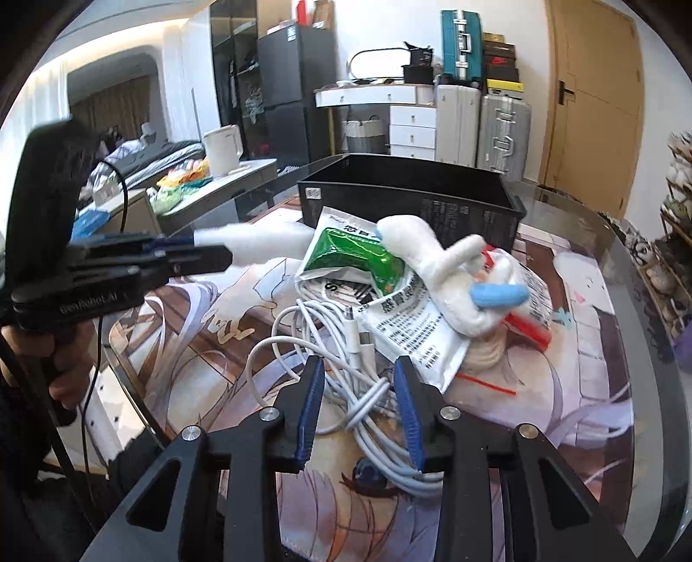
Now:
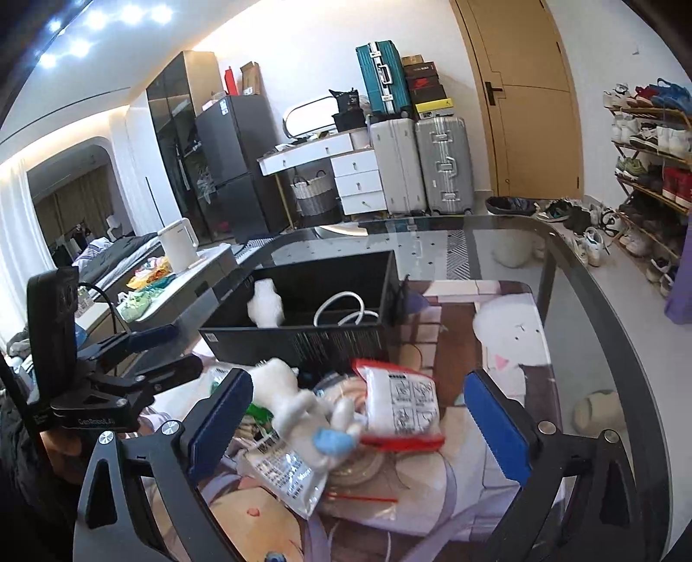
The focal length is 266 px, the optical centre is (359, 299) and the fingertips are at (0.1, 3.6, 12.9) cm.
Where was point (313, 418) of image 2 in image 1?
[467, 273]
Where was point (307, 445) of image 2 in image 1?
[462, 298]
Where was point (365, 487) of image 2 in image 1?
[485, 375]
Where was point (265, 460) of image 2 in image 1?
[387, 320]
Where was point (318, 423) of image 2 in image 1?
[472, 279]
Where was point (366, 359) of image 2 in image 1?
[491, 245]
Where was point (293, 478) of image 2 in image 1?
[425, 344]
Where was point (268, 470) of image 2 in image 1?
[392, 332]
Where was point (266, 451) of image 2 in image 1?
[389, 311]
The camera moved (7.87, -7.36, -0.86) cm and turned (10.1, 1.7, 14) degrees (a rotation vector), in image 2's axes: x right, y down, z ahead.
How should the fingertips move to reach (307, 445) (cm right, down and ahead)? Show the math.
In image 1: (462, 298)
Lens distortion: too large to triangulate
Estimated depth ≈ 13.1 cm
Right of the camera ≈ -2.9 cm
Down from the camera ≈ 8.2 cm
From the fingertips = (right, down, depth) - fingertips = (-2.9, 8.2, 13.1) - (0.1, 3.6, 12.9) = (-3.0, 4.6, 0.2) cm
Between the fingers? no
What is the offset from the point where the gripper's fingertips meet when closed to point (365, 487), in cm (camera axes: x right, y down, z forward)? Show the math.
In image 1: (485, 375)
Lens distortion: too large to triangulate
Estimated depth ≈ 14.5 cm
Right of the camera ≈ 0.4 cm
Down from the camera ≈ 12.5 cm
From the fingertips = (right, down, depth) - fingertips = (0.4, 12.5, 14.5) - (0.1, 3.6, 12.9) = (0.3, 8.9, 1.6) cm
Between the fingers? no
